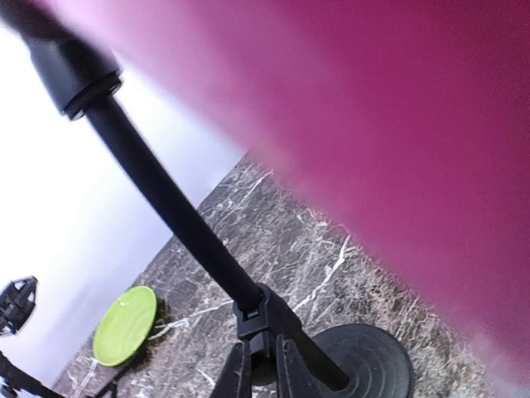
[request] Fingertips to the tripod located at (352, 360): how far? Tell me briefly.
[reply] About 13.9 cm from the tripod located at (352, 360).
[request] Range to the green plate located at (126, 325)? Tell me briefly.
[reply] It's roughly 39.6 cm from the lens.
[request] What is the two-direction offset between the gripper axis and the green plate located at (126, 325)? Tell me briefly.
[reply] It's 21.7 cm to the left and 25.9 cm down.
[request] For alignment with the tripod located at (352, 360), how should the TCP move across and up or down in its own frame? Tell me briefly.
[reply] You'd move 7.1 cm to the right and 10.4 cm down.
